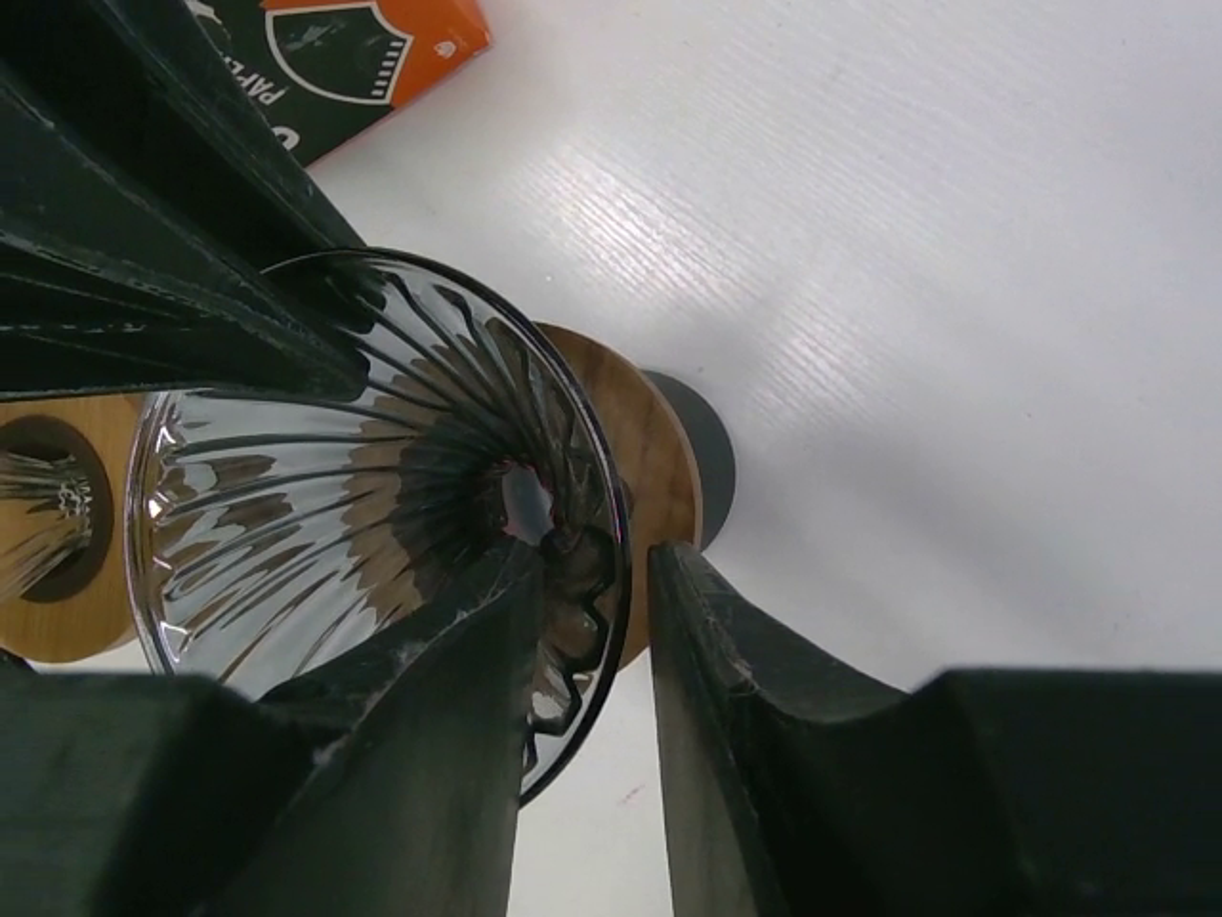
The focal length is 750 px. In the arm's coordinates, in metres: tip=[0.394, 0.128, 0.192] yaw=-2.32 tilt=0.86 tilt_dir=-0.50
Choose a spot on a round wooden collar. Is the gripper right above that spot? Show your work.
Round wooden collar: pixel (642, 430)
Where the gripper would land: (610, 537)
Error right in the picture ≈ 0.002 m
Error up in the picture ≈ 0.023 m
Picture right, in the arm's axes = (cos(yaw), sin(yaw)) = (cos(-2.32), sin(-2.32)) = (-0.681, -0.732)
Picture up, in the arm's axes = (-sin(yaw), cos(yaw)) = (0.732, -0.681)
Move = error right * picture right + error up * picture up = 0.002 * (-0.681, -0.732) + 0.023 * (0.732, -0.681) = (0.015, -0.017) m
New position = tip + move = (0.394, 0.128) + (0.015, -0.017) = (0.409, 0.111) m
Length of the move = sqrt(0.015^2 + (-0.017)^2) = 0.023 m
Lined up (within 0.02 m)? 0.023 >= 0.02, so no
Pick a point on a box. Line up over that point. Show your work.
Box: pixel (325, 67)
Where the gripper would land: (610, 537)
Error right in the picture ≈ -0.160 m
Error up in the picture ≈ 0.173 m
Picture right, in the arm's axes = (cos(yaw), sin(yaw)) = (cos(-2.32), sin(-2.32)) = (-0.681, -0.732)
Picture up, in the arm's axes = (-sin(yaw), cos(yaw)) = (0.732, -0.681)
Move = error right * picture right + error up * picture up = -0.160 * (-0.681, -0.732) + 0.173 * (0.732, -0.681) = (0.236, -0.001) m
New position = tip + move = (0.394, 0.128) + (0.236, -0.001) = (0.630, 0.127) m
Length of the move = sqrt(0.236^2 + (-0.001)^2) = 0.236 m
Already lined up (within 0.02 m)? 0.236 >= 0.02, so no
